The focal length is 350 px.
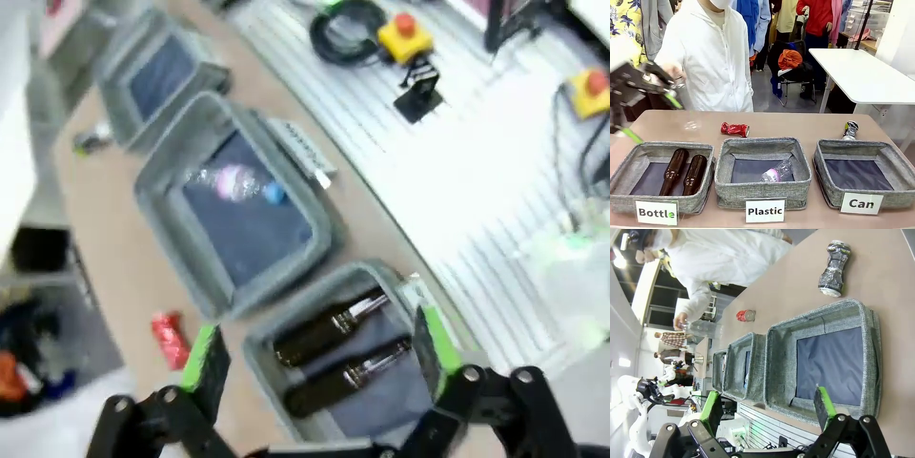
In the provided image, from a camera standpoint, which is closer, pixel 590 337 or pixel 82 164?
pixel 590 337

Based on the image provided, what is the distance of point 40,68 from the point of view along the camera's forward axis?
1.722 meters

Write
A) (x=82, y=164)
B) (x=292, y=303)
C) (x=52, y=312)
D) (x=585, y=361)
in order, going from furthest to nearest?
(x=52, y=312) > (x=82, y=164) > (x=585, y=361) > (x=292, y=303)

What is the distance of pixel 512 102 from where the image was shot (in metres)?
0.519

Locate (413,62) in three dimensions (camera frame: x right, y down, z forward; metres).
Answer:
(0.208, -0.328, 0.584)

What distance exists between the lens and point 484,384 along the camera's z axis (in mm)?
87

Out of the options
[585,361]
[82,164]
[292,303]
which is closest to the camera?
[292,303]

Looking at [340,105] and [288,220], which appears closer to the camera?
[288,220]

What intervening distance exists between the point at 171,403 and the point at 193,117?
0.486 m

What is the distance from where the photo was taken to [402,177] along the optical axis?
0.598 metres

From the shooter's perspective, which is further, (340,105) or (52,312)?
(52,312)

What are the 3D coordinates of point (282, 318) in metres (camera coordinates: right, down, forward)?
(-0.030, 0.114, 0.454)

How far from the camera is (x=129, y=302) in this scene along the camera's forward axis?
64.0 cm

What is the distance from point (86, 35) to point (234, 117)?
2581mm

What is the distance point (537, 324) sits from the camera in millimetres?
497

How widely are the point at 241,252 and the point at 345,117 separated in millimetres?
325

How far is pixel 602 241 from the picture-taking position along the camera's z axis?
1.241 feet

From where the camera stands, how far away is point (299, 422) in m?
0.451

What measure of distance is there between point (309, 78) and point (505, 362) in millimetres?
671

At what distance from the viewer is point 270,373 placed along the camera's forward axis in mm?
478

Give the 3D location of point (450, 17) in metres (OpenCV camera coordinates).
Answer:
(0.292, -0.434, 0.556)

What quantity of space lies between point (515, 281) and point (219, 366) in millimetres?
558

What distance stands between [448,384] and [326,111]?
2.068 feet
